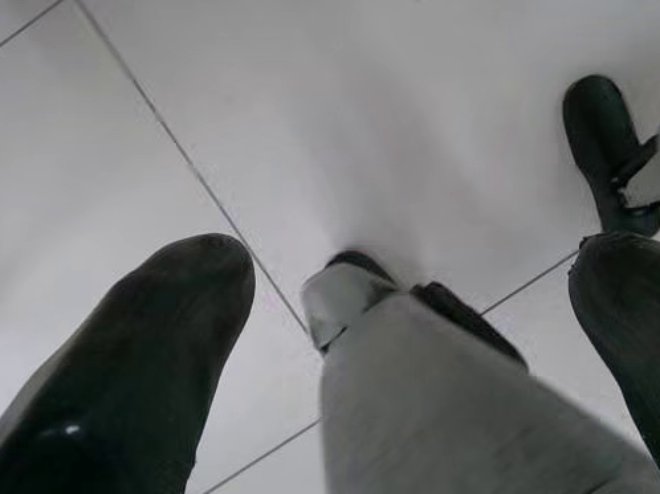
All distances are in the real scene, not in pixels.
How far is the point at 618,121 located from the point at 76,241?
23.46 inches

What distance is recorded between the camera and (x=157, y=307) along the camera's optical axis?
0.244ft

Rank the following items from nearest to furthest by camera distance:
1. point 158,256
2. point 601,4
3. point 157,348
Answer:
point 157,348 < point 158,256 < point 601,4

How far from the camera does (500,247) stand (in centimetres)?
59.1

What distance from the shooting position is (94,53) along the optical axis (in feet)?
1.92

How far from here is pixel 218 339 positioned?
0.287 ft

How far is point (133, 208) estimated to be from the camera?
0.60m

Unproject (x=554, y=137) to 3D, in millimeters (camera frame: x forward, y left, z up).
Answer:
(578, -249, 122)

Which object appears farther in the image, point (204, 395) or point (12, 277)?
point (12, 277)

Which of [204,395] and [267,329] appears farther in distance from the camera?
[267,329]

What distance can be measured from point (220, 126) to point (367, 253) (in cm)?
21.0

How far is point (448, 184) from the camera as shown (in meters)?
0.59

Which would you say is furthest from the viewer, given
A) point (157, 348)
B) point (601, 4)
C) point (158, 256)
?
point (601, 4)

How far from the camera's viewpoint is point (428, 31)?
1.859 ft

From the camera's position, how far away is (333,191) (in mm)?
590

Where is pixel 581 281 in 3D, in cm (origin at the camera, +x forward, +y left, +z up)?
(9.6, -4.6, -0.6)

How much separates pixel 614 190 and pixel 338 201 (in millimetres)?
294

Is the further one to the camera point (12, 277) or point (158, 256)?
point (12, 277)

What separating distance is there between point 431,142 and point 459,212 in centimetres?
8.3

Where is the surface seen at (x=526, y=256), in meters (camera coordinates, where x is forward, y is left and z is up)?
(0.591, -0.220, -0.011)

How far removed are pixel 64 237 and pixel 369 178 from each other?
33.5cm

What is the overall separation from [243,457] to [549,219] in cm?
43.8

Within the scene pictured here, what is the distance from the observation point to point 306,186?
59.0 cm
